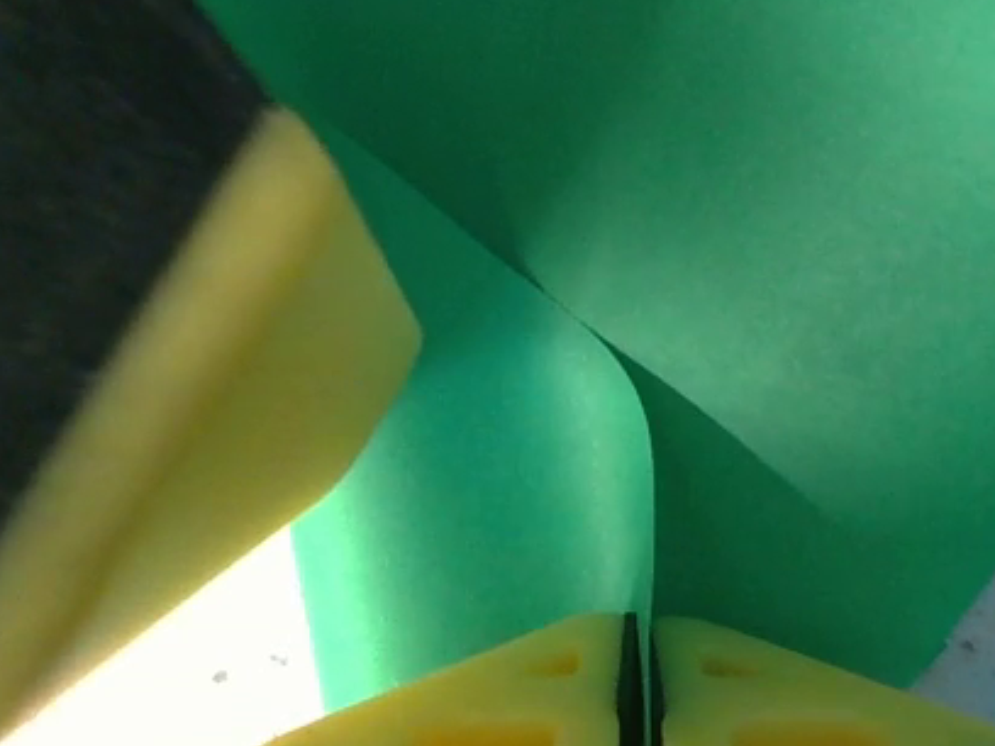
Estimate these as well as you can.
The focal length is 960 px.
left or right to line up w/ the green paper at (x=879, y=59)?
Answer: From what I can see, right.
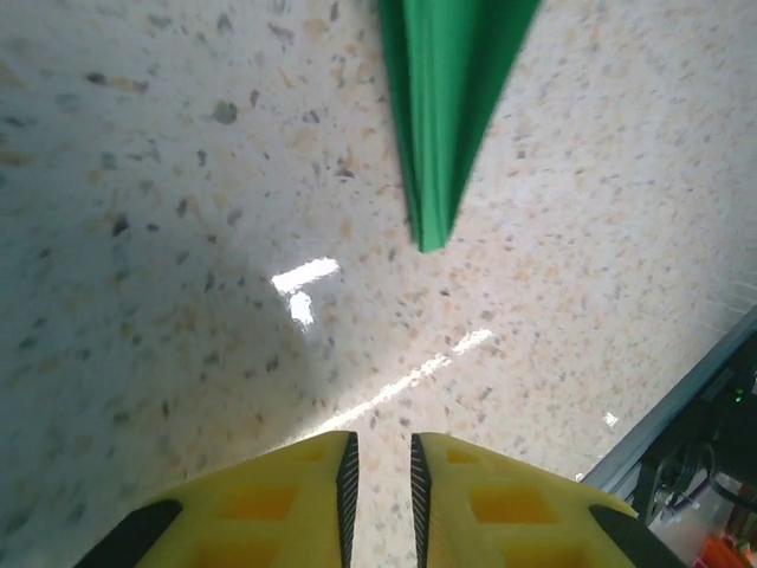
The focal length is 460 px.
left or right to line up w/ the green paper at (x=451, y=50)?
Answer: From what I can see, right.
